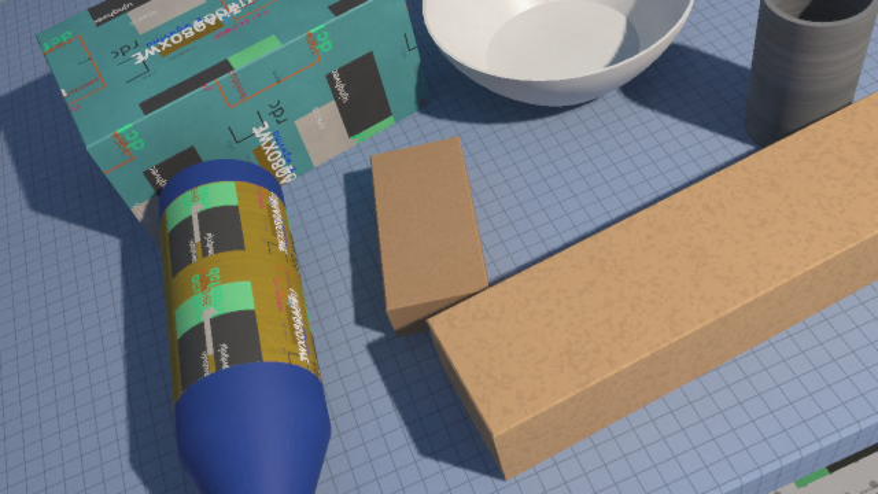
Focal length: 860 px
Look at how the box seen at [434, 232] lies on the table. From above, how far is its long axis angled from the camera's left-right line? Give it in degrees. 83
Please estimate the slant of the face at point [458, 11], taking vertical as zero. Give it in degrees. 34
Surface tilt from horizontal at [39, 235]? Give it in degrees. 0
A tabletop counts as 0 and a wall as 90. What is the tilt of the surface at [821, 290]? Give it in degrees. 90
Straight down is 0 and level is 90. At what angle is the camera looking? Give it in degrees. 38
